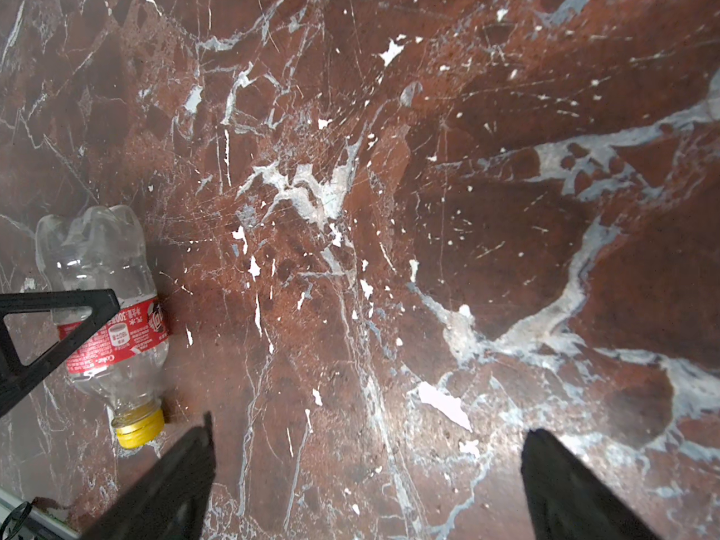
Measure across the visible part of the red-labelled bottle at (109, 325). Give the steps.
Real size ≈ 15.7 cm
Edges: (81, 214), (141, 446)
Size in the image = √((141 − 81)² + (446 − 214)²) = 240 px
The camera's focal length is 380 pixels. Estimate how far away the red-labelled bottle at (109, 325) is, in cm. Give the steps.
Depth = focal length × real size / size in the image = 380 × 15.7 / 240 = 24.9 cm
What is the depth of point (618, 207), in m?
0.137
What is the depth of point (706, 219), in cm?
12.5
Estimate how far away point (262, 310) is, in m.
0.233
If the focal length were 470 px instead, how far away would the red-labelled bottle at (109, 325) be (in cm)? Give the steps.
Depth = focal length × real size / size in the image = 470 × 15.7 / 240 = 30.7 cm
